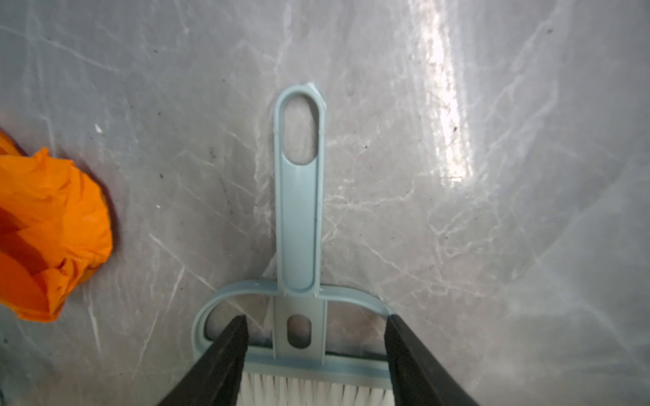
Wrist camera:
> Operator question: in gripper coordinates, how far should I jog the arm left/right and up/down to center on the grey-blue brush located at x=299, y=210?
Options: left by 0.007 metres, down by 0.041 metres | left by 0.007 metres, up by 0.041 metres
left by 0.007 metres, up by 0.041 metres
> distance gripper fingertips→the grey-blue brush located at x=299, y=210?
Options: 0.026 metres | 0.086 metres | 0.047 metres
0.047 metres
